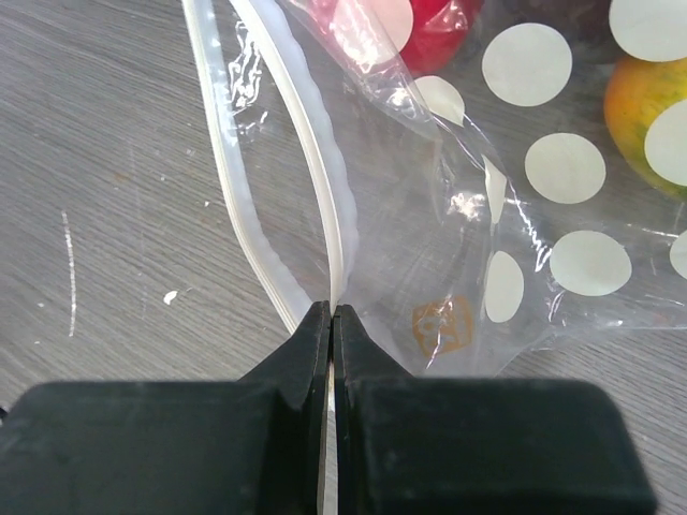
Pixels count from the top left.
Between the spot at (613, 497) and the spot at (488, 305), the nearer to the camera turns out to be the spot at (613, 497).
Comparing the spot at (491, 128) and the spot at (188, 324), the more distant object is the spot at (188, 324).
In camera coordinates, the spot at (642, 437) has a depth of 18.1 centimetres.
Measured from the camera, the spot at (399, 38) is 17.5 centimetres away.
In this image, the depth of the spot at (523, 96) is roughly 17.0 centimetres.
